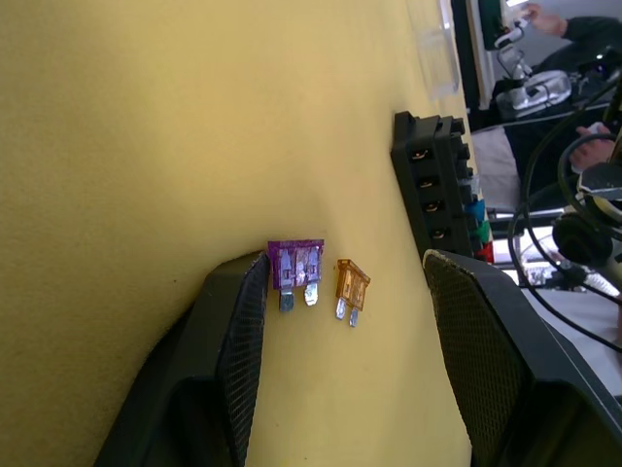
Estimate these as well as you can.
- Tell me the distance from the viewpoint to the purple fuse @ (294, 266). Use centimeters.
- Approximately 10.1 cm.
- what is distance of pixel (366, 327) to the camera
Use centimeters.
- Looks like 14.4 cm.
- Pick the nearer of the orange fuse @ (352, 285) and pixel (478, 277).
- Going with pixel (478, 277).
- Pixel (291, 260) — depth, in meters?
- 0.100 m or so.
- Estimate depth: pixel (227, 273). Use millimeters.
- That's 74 mm.
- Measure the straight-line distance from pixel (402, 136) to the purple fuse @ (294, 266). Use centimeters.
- My estimate is 12.3 cm.
